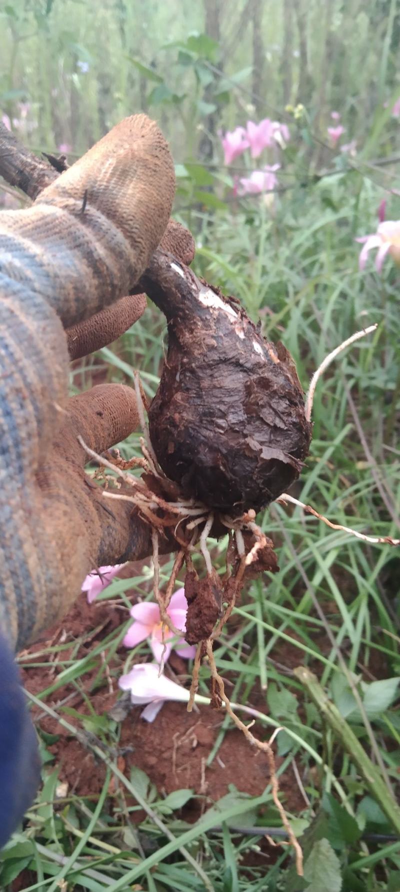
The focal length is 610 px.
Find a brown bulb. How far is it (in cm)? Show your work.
Position in the image: (222, 398)
Opposite edges: (168, 255), (257, 510)
Size in the image = √((257 − 168)² + (510 − 255)²) = 270 px
True size ≈ 7.5 cm
Depth = focal length × true size / size in the image = 610 × 7.5 / 270 = 16.9 cm
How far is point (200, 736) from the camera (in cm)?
21.7
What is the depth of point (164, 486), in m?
0.178
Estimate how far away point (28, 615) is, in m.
0.116
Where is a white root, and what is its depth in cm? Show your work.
Position in the image: (328, 363)
Opposite edges: (306, 416), (375, 323)
Size in the image = √((375 − 306)² + (416 − 323)²) = 116 px
True size ≈ 3.6 cm
Depth = focal length × true size / size in the image = 610 × 3.6 / 116 = 18.9 cm
